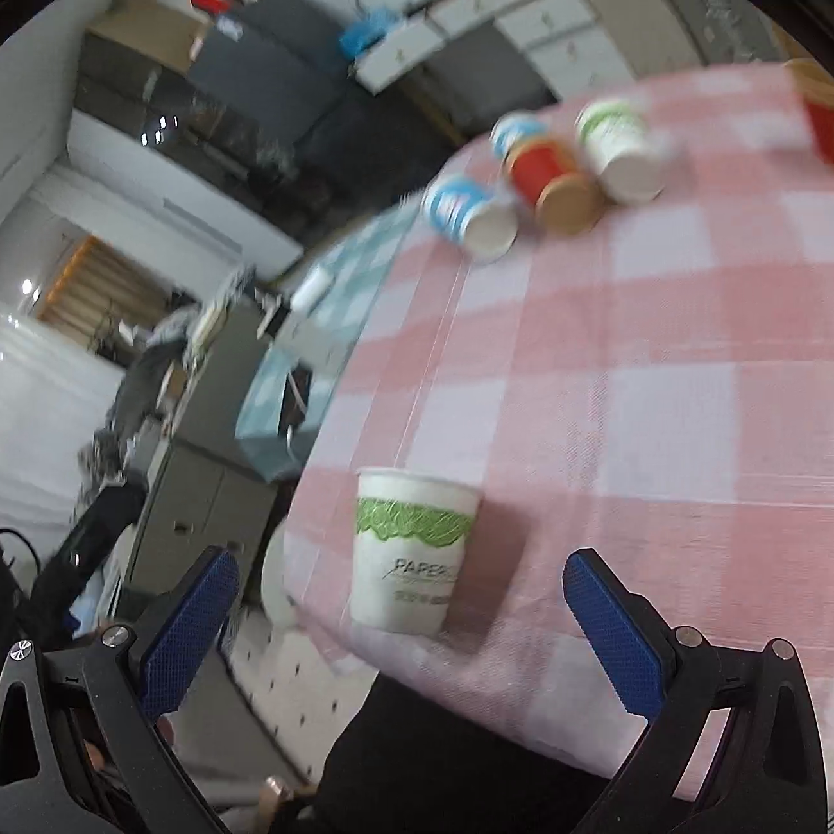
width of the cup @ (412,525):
5.8 cm
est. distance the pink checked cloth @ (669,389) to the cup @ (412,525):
15.7 cm
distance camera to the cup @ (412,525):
19.3 cm
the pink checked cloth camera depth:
17.6 cm
